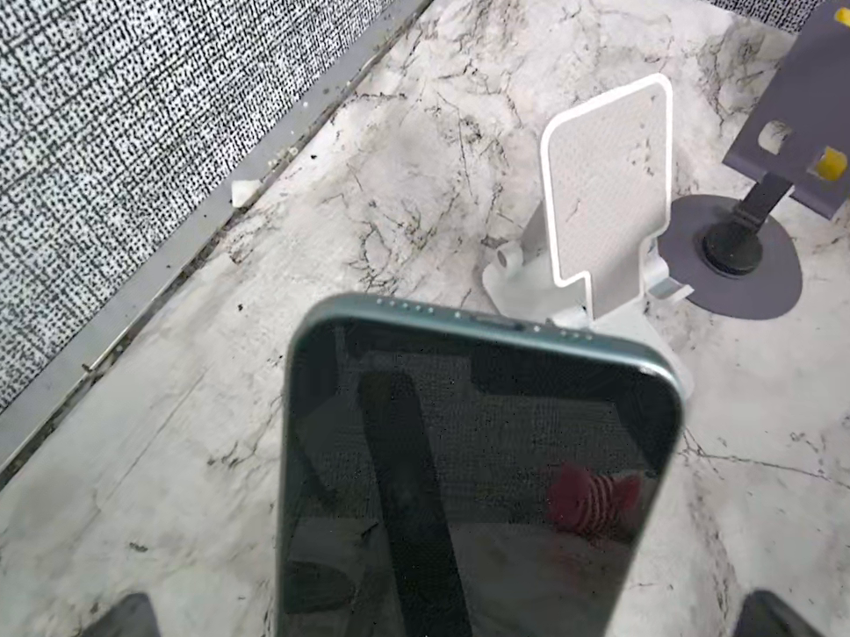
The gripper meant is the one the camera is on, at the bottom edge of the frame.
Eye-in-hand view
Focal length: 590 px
Compute the depth of the phone located at [480, 440] in camera coordinates. Around 4.2 inches.
Compute the depth of the white stand located at [579, 275] in camera coordinates. Around 9.9 inches.
How should I move, left or right, to get my gripper in line with the white stand located at [579, 275]? Right.
Up or down relative to the camera picture to get the arm pointing at the phone located at [480, 440]? Up.
